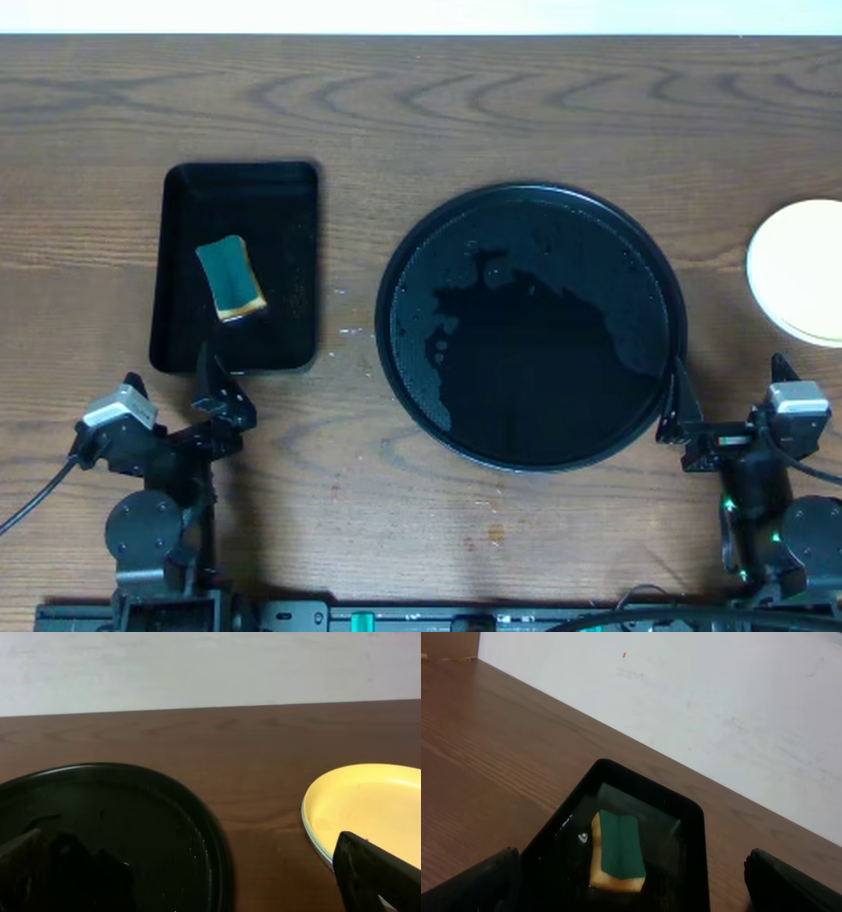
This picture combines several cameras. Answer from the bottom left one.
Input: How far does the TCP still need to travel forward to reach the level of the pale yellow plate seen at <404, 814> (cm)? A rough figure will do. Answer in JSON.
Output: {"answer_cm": 18}
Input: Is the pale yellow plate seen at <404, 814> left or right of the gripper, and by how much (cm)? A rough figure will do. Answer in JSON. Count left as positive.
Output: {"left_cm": -23}
